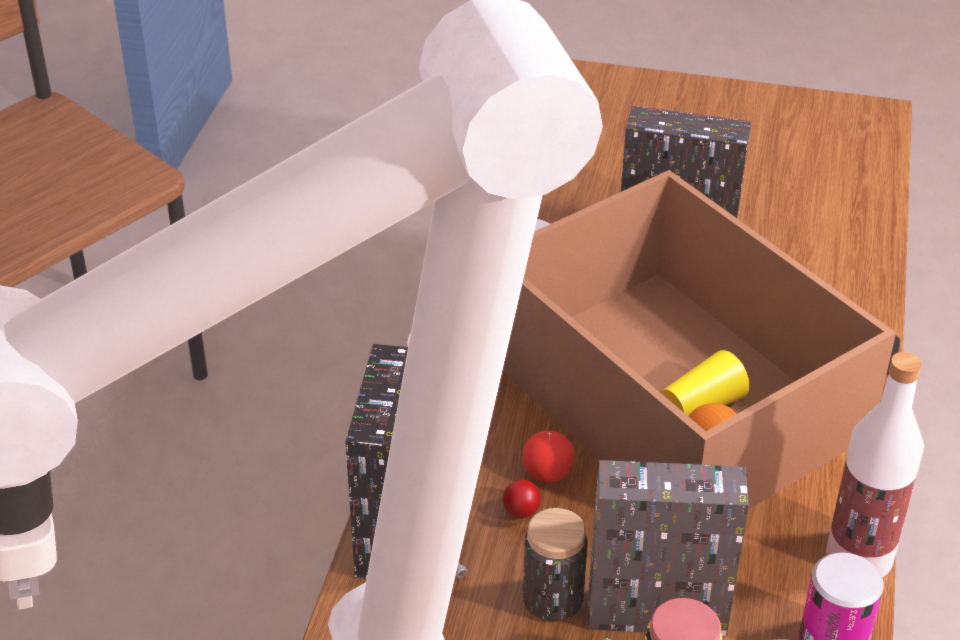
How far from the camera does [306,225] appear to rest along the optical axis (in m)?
1.171

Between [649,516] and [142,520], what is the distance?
1.397 m

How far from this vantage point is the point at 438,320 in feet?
4.198

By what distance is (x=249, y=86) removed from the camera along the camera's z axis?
3.847 m

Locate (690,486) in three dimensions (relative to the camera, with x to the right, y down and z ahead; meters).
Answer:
(0.214, 0.169, 1.644)

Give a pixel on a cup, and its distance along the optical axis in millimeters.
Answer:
(709, 383), 1981 millimeters

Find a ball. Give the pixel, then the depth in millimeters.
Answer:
(521, 499), 1863 millimeters

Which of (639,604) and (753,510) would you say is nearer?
(639,604)

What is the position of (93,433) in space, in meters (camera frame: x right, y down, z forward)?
(-0.710, 0.208, 2.967)

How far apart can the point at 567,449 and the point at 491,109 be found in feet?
2.780

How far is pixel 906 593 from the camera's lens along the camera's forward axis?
2.695 m

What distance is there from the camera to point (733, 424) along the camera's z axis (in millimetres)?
1772

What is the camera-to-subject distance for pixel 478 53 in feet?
3.778

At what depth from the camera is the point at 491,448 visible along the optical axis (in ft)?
6.491

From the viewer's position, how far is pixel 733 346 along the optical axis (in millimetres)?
2118

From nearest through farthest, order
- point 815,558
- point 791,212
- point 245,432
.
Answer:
1. point 815,558
2. point 791,212
3. point 245,432

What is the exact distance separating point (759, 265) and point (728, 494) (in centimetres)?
47.9

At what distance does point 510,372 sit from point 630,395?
25.9 centimetres

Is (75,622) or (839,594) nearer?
(839,594)
